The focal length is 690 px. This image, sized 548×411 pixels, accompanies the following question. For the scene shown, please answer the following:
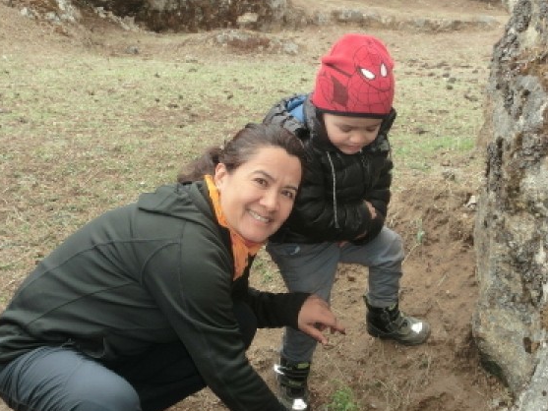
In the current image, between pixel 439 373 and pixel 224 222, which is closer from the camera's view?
pixel 224 222

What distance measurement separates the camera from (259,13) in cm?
1406

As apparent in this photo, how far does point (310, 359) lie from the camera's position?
11.5 ft

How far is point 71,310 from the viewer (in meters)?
2.51

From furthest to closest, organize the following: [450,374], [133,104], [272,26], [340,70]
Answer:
[272,26] → [133,104] → [450,374] → [340,70]

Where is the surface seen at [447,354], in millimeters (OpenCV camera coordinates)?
(988, 850, 3851)

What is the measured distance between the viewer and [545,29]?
375 centimetres

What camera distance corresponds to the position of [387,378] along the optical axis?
3.80 meters

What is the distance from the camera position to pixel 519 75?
11.8 ft

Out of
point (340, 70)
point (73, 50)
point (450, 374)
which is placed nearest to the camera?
point (340, 70)

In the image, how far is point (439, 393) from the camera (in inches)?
141

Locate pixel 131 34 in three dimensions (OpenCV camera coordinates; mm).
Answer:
(-2686, -3198, 13239)

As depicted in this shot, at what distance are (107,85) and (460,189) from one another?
4856mm

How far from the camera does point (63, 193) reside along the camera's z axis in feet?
18.0

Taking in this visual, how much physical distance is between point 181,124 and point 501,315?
4653 millimetres

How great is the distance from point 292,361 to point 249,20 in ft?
37.2

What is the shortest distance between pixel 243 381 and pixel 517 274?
1565 mm

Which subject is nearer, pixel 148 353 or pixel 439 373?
pixel 148 353

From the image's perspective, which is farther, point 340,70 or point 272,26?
point 272,26

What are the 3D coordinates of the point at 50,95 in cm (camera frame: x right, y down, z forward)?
(-248, -121, 775)

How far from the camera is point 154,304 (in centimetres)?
250

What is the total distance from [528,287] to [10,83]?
6741mm

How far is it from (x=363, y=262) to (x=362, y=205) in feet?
1.79
